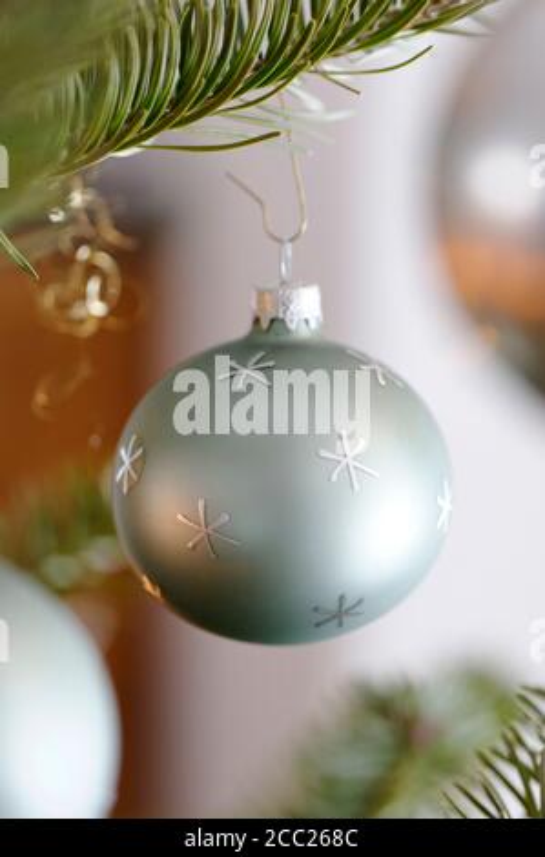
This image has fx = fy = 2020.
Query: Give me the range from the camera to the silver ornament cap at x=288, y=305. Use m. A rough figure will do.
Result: Roughly 0.36 metres.
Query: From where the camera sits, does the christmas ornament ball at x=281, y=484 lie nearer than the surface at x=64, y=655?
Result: Yes.
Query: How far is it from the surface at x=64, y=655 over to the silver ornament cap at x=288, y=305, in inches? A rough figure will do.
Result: Around 4 inches, point to point.
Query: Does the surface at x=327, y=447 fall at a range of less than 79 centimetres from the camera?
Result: Yes.
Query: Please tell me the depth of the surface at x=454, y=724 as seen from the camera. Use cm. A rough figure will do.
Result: Maybe 40 centimetres.
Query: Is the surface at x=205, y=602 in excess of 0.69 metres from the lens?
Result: No.
